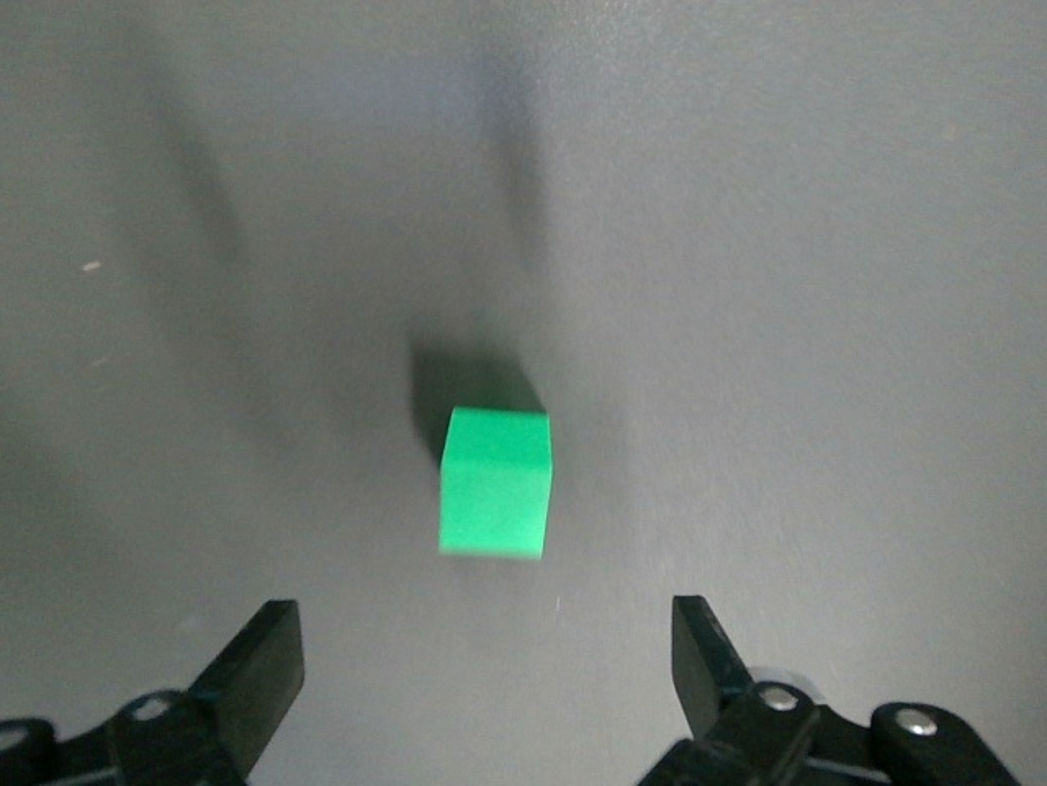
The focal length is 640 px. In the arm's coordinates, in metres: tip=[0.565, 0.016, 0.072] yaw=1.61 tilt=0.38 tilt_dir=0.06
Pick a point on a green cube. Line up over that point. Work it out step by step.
Green cube: pixel (496, 467)
Going straight down, the gripper lands at: (494, 527)
Gap right in the picture ~ 0.002 m
Gap up in the picture ~ 0.022 m
Picture right, in the arm's axes = (cos(yaw), sin(yaw)) = (cos(1.61), sin(1.61)) = (-0.039, 0.999)
Picture up, in the arm's axes = (-sin(yaw), cos(yaw)) = (-0.999, -0.039)
Move = gap right * picture right + gap up * picture up = 0.002 * (-0.039, 0.999) + 0.022 * (-0.999, -0.039) = (-0.022, 0.001) m
Target = tip + move = (0.565, 0.016) + (-0.022, 0.001) = (0.543, 0.017) m
Length of the move = sqrt((-0.022)**2 + 0.001**2) = 0.022 m
Lined up before moving (within 0.02 m)? 0.022 >= 0.02, so no
